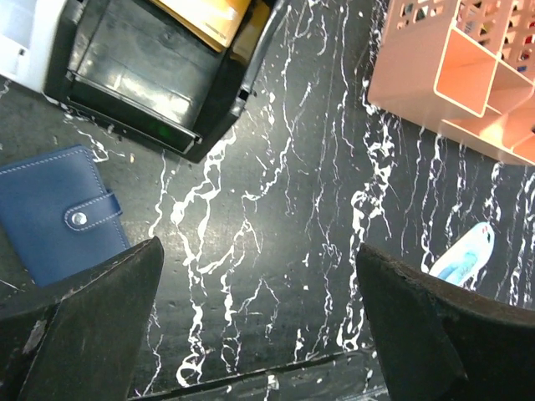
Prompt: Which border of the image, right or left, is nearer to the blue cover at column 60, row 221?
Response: left

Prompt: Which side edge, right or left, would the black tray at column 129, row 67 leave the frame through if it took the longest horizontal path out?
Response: right

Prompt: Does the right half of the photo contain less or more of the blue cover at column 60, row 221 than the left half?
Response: less

